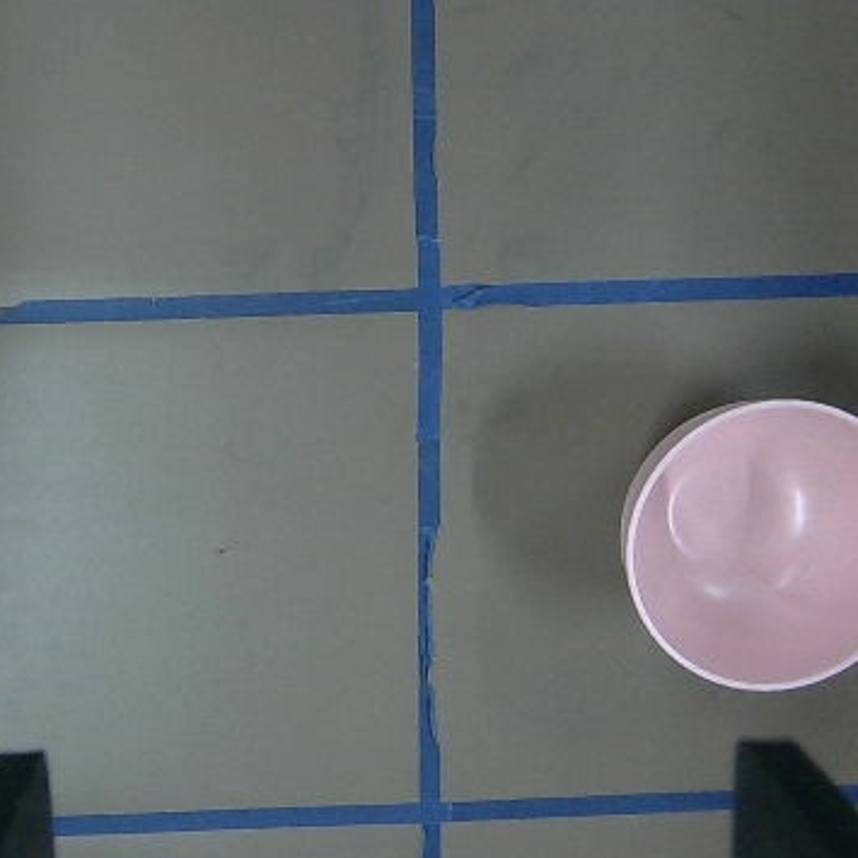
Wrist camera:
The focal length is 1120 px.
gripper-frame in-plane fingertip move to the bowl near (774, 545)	right by 19 cm; down by 5 cm
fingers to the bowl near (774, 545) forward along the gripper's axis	33 cm
